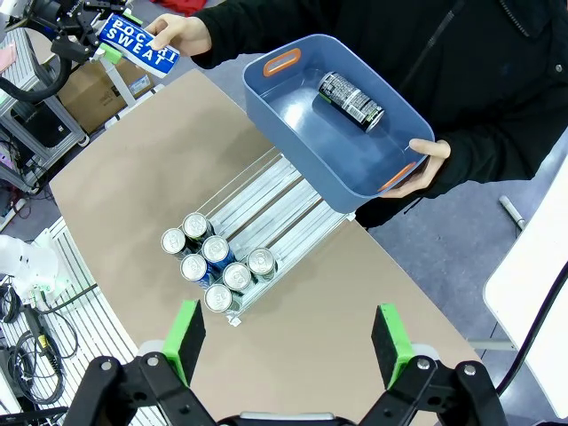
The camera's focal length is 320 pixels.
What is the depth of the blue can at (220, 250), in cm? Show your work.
True size ~ 5.0 cm
Endpoints: (207, 260), (228, 244)
Size in pixels = sqrt((228 - 207)**2 + (260 - 244)**2) = 26 px
Depth = focal length * true size / size in pixels = 320 * 5.0 / 26 = 61.5 cm
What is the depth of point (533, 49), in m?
0.357
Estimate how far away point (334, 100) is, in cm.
51.3
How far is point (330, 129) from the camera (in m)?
0.545
